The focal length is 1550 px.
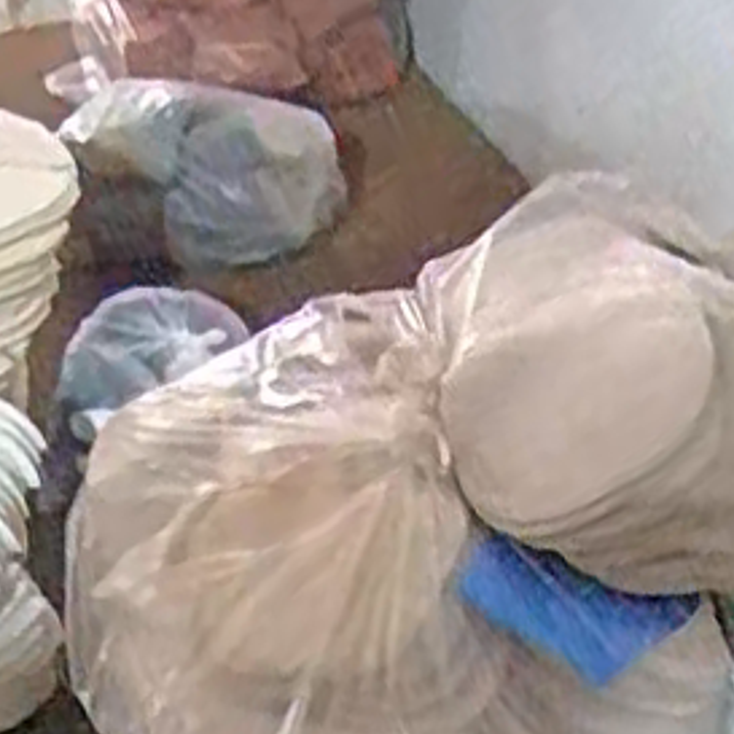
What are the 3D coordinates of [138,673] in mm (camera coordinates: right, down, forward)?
(-94, 126, 632)

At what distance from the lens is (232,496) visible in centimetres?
67.5

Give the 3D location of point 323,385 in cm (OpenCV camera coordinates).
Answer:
(-2.0, 0.9, 72.6)

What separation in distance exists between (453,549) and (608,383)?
9.5 centimetres

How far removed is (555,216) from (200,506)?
0.256 meters

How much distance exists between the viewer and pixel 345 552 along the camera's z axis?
2.085 ft

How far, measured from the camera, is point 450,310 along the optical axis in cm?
75.2

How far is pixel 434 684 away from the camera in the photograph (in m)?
0.604

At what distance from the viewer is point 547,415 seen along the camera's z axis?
0.646m

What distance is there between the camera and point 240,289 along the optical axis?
3.593 ft

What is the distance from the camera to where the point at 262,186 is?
1019mm

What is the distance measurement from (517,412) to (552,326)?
56mm

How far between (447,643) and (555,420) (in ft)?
0.338

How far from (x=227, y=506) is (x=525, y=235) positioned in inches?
8.86

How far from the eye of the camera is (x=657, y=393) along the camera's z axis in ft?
2.092

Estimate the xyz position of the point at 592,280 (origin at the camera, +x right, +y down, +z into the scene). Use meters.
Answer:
(0.103, -0.040, 0.723)

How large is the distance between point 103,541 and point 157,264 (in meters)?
0.407

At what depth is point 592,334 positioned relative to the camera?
0.669 metres
